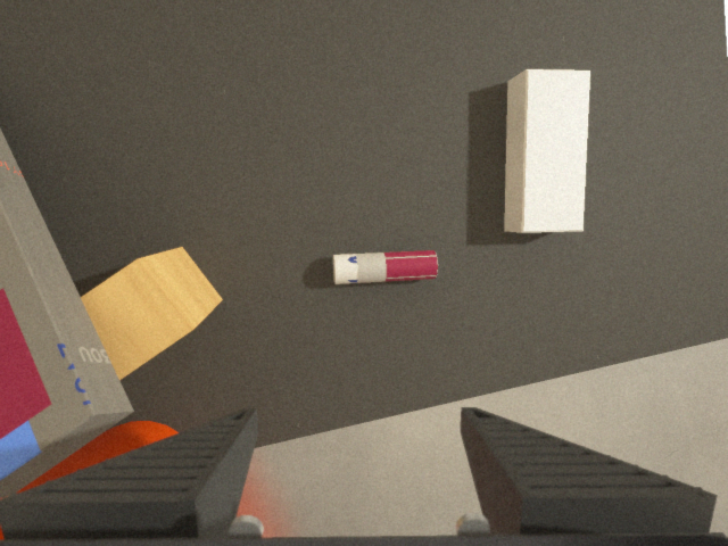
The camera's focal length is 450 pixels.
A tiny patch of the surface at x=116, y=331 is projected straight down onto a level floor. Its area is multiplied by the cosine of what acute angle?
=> 0 degrees
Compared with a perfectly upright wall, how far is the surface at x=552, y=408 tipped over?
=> 90 degrees
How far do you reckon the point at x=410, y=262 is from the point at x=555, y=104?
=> 9.8 cm
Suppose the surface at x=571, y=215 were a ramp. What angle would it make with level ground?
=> 0 degrees
